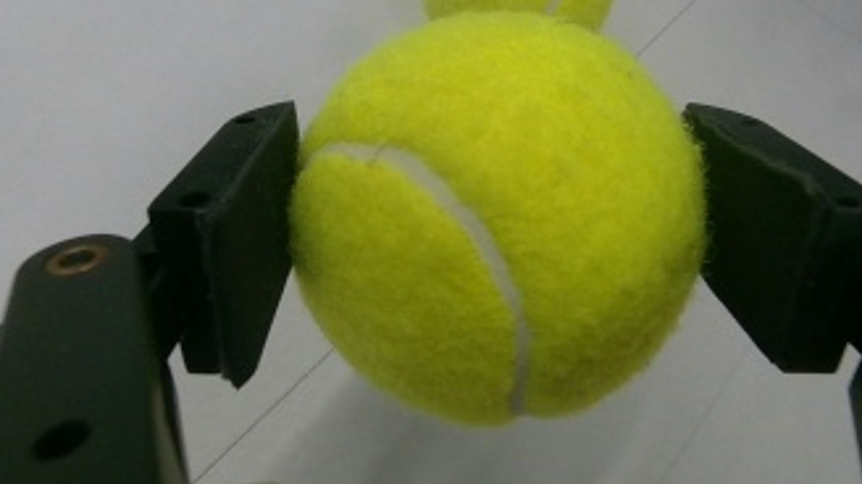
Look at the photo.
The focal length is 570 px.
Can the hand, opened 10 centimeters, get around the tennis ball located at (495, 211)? yes
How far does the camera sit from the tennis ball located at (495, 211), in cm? 7.7 centimeters
